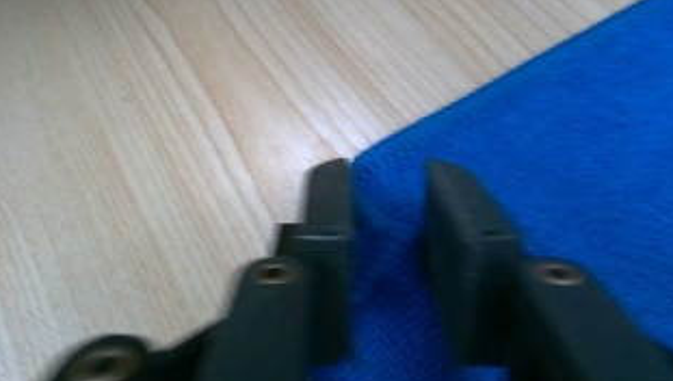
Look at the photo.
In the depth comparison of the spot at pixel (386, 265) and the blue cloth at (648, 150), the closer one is the spot at pixel (386, 265).
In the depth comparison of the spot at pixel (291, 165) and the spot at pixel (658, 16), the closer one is the spot at pixel (291, 165).
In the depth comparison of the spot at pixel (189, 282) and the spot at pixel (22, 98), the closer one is the spot at pixel (189, 282).
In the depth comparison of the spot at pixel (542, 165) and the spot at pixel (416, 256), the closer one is the spot at pixel (416, 256).
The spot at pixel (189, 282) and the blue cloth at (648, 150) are 12.3 cm apart.
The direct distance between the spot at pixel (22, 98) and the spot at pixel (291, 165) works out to 8.0 cm.
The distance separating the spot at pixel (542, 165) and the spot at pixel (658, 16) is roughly 7.2 cm.
